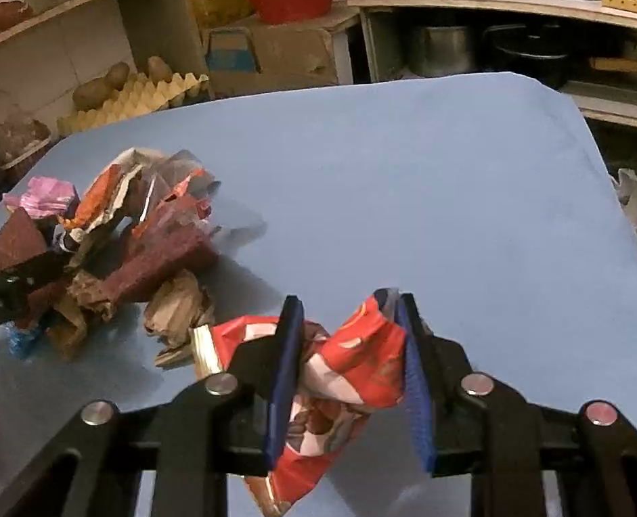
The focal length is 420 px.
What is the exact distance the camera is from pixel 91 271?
31.2 centimetres

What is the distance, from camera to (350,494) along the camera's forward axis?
0.164 m

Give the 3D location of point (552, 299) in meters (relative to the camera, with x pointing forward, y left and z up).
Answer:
(0.210, -0.131, -0.027)

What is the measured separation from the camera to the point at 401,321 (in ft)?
0.376

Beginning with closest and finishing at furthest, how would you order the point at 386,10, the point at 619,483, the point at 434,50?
1. the point at 619,483
2. the point at 386,10
3. the point at 434,50

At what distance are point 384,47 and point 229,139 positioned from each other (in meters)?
0.512

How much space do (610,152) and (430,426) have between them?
3.361ft

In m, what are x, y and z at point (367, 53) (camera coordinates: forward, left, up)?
(0.758, -0.095, 0.407)

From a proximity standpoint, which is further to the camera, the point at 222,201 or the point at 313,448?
the point at 222,201

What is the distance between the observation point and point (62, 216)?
0.915ft

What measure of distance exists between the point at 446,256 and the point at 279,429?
0.202 meters

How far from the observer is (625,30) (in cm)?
58.9

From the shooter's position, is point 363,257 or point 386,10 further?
point 386,10

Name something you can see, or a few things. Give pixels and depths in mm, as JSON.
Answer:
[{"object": "crumpled red snack wrapper", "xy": [339, 376], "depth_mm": 103}]

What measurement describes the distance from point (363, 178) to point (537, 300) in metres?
0.174

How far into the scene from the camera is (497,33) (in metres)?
0.691

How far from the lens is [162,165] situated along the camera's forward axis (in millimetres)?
277

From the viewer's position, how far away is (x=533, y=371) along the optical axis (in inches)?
7.23
